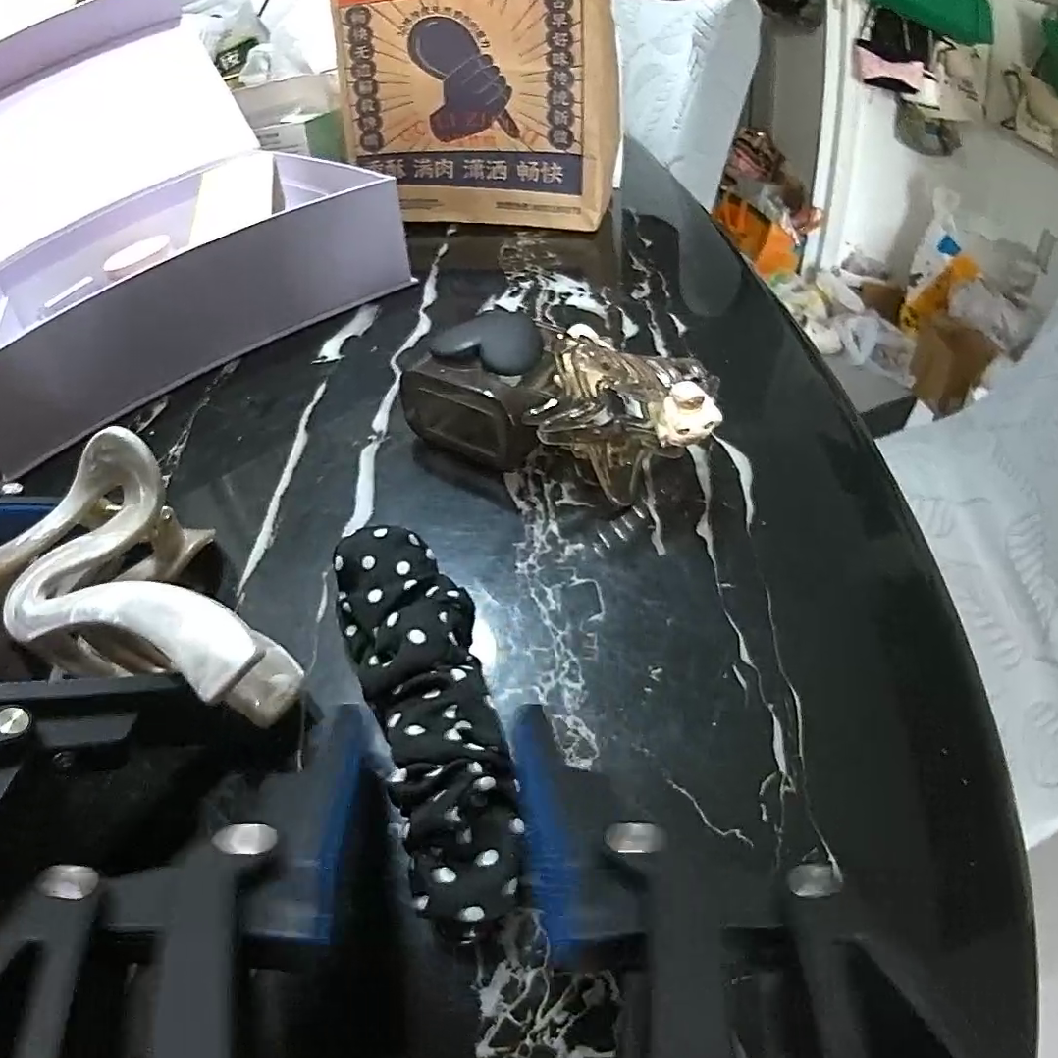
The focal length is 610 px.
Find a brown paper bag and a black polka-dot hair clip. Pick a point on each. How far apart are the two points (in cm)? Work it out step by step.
Brown paper bag: at (478, 134), depth ≈ 28.0 cm
Black polka-dot hair clip: at (406, 621), depth ≈ 12.9 cm
Gap across the image ≈ 25.7 cm
Depth gap = 28.0 - 12.9 = 15.1 cm
Straight-line distance = √(gap across the image² + depth gap²) = √(25.7² + 15.1²) = 29.8 cm
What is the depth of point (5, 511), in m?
0.144
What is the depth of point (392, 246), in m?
0.260
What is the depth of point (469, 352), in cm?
17.1
